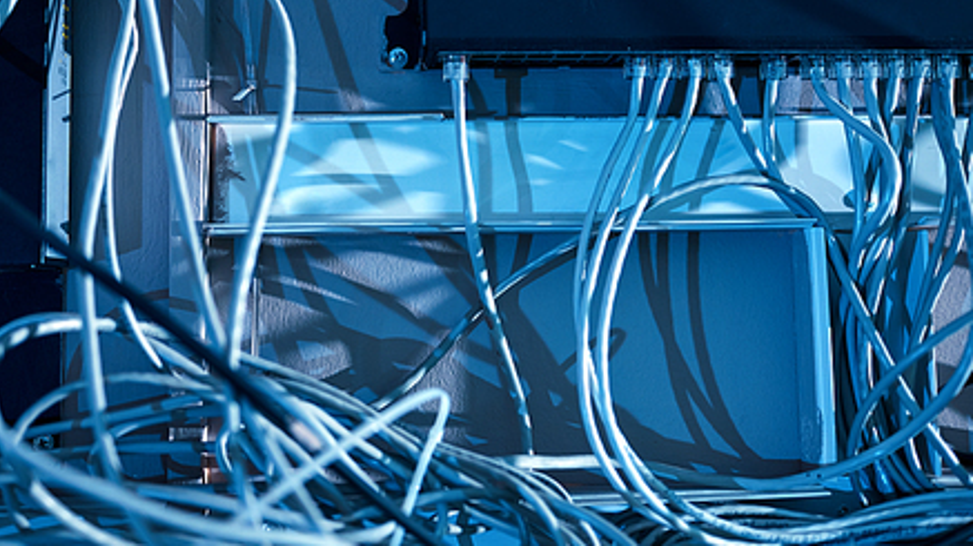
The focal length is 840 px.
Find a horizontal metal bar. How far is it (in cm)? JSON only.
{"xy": [519, 170], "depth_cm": 50.9}
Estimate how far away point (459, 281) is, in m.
0.518
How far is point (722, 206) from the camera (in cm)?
50.6
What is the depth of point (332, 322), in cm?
51.5
